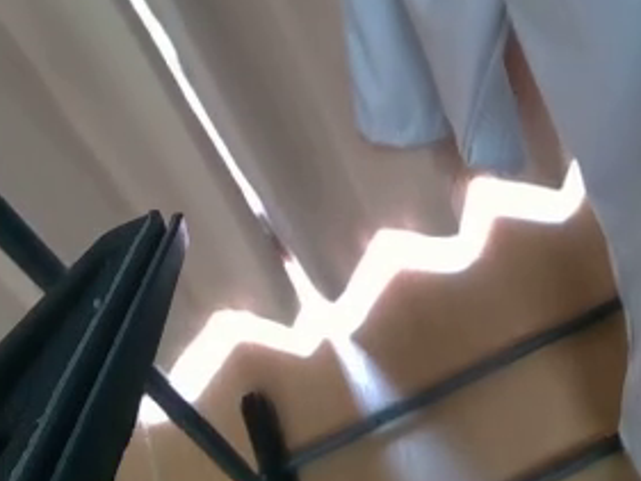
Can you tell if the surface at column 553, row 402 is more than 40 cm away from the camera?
Yes
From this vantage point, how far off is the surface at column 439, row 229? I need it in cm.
102.2 cm
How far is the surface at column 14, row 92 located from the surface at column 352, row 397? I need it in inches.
20.5 in
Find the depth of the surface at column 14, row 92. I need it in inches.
28.5 in
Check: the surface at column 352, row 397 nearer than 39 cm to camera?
No
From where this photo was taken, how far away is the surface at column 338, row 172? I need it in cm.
91.7 cm
